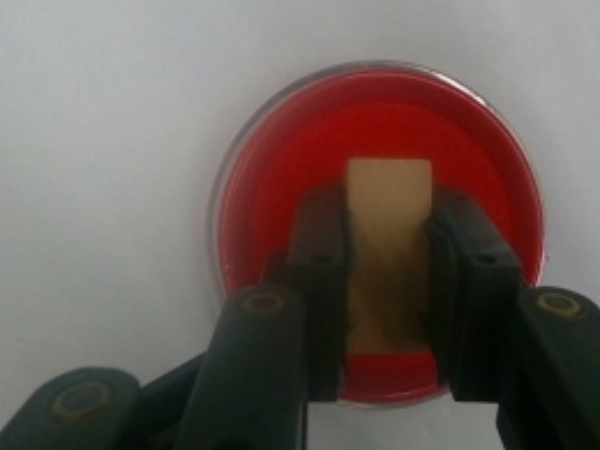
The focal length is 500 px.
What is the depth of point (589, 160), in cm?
13.9
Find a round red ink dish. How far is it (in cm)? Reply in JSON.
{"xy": [377, 109], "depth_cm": 11.7}
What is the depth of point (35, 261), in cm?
11.6
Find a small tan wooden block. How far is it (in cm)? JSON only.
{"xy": [386, 183], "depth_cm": 9.1}
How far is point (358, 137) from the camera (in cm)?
11.7
